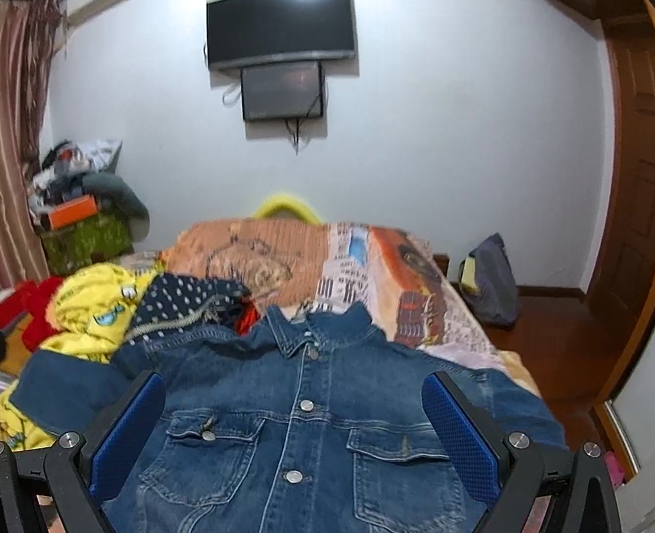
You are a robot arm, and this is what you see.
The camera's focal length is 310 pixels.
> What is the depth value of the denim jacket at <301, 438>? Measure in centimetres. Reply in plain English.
The denim jacket at <301, 438> lies at roughly 29.7cm from the camera.
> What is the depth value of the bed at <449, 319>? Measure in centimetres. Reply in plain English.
The bed at <449, 319> lies at roughly 62.6cm from the camera.
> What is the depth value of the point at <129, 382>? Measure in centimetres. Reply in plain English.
The point at <129, 382> lies at roughly 36.6cm from the camera.
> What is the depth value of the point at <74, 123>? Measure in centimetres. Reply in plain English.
The point at <74, 123> lies at roughly 133.7cm from the camera.
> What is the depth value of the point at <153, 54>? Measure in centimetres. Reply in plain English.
The point at <153, 54> lies at roughly 120.3cm from the camera.
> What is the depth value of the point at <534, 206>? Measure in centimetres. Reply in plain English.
The point at <534, 206> lies at roughly 148.1cm from the camera.
